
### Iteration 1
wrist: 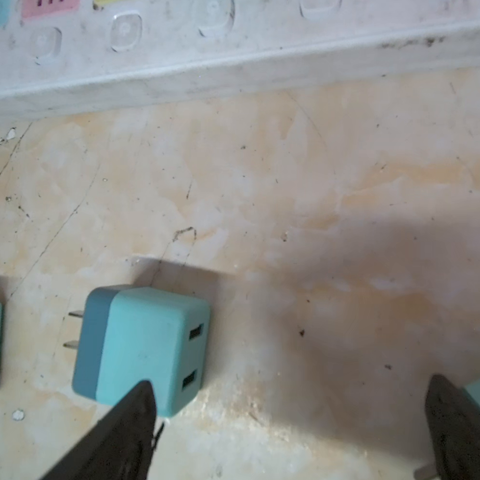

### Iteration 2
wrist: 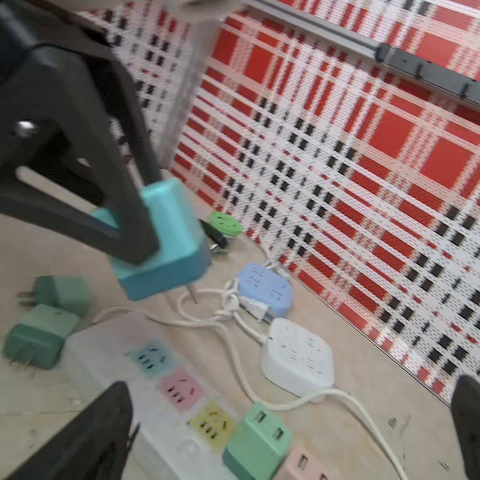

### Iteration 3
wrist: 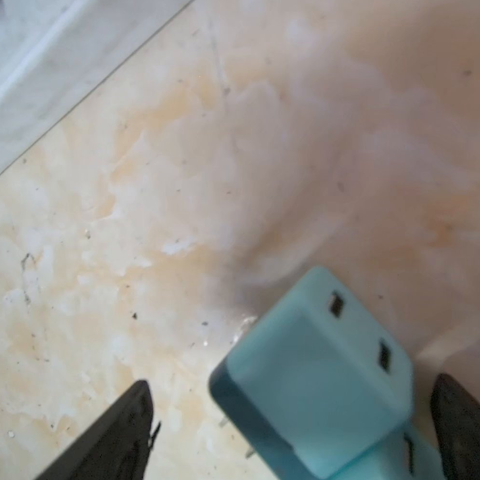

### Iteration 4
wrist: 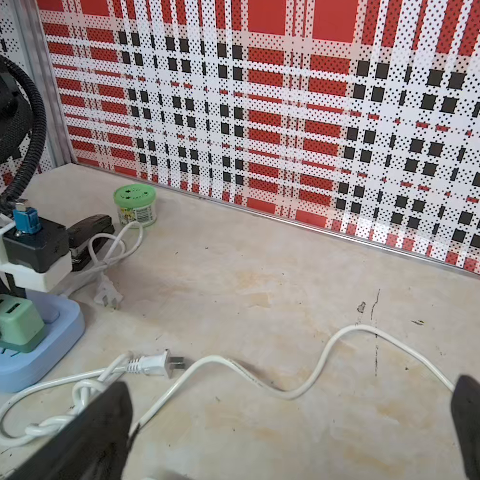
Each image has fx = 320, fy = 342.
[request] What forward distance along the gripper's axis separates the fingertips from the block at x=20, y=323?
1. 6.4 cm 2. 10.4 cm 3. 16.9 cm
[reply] 3
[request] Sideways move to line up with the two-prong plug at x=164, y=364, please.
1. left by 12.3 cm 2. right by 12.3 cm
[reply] 1
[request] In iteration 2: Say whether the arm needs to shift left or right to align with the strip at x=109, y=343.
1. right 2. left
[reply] 2
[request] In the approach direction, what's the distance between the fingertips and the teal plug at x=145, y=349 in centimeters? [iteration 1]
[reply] 2.9 cm
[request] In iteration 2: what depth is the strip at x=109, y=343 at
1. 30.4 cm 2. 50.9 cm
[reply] 1
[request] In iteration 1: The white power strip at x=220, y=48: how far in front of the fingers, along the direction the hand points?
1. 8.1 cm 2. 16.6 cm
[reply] 1
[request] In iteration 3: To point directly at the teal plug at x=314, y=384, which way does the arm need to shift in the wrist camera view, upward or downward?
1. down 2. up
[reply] 2
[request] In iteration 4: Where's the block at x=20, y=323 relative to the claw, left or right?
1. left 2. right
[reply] 1
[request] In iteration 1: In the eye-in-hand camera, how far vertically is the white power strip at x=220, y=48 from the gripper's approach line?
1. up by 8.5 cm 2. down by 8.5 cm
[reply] 1
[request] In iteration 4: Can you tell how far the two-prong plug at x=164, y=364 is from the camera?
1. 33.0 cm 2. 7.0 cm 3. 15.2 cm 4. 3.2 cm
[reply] 1
